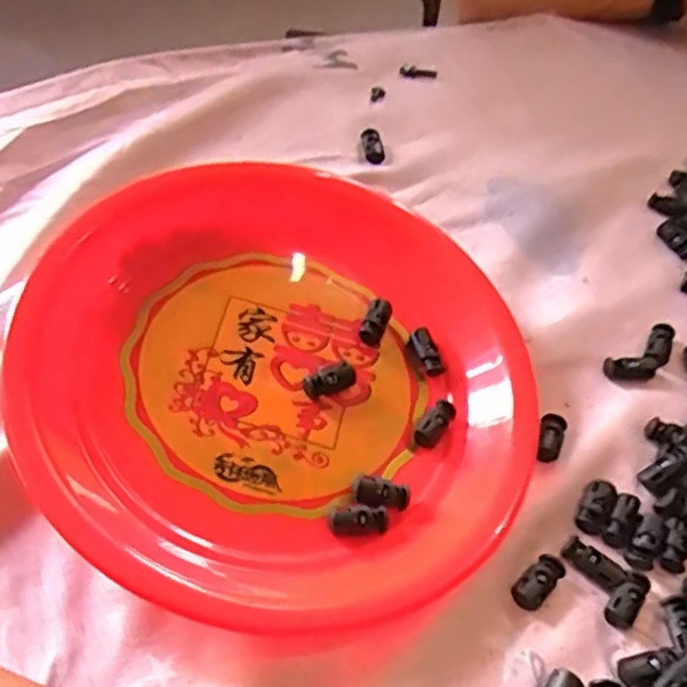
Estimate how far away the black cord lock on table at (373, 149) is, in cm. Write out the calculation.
Endpoints: (366, 128), (377, 165)
Real size: about 2.8 cm
Size in pixels = sqrt((377 - 366)^2 + (165 - 128)^2) = 39 px
Focal length: about 720 px
Distance = focal length * real size / size in pixels = 720 * 2.8 / 39 = 51.7 cm
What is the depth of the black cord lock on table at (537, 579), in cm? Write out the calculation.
Endpoints: (557, 557), (517, 606)
Real size: about 2.9 cm
Size in pixels = sqrt((557 - 517)^2 + (606 - 557)^2) = 63 px
Distance = focal length * real size / size in pixels = 720 * 2.9 / 63 = 33.1 cm
